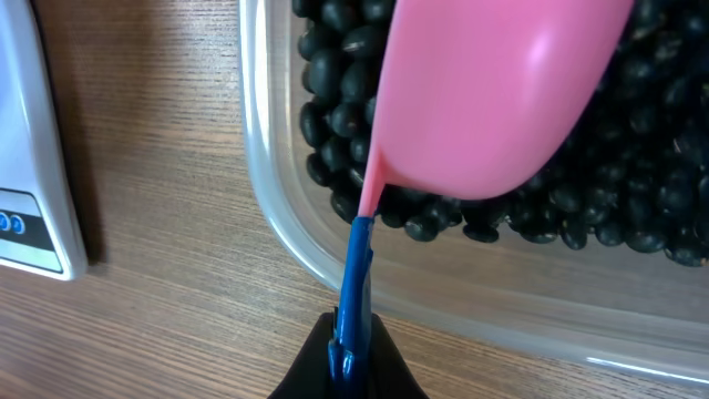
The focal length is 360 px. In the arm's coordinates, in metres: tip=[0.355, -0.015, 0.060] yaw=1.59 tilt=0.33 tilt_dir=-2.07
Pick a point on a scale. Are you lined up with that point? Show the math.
Scale: pixel (42, 251)
Going straight down, the gripper lands at: (397, 237)
Error right in the image: about -0.219 m
Error up in the image: about -0.032 m
Image right, in the arm's axes = (cos(yaw), sin(yaw)) = (cos(1.59), sin(1.59)) = (-0.019, 1.000)
Image up, in the arm's axes = (-sin(yaw), cos(yaw)) = (-1.000, -0.019)
Move = error right * image right + error up * image up = -0.219 * (-0.019, 1.000) + (-0.032) * (-1.000, -0.019) = (0.036, -0.218) m
Target = tip + move = (0.355, -0.015) + (0.036, -0.218) = (0.391, -0.233) m
Distance to move = sqrt(0.036^2 + (-0.218)^2) = 0.221 m
Lined up (within 0.02 m)? 0.221 >= 0.02, so no
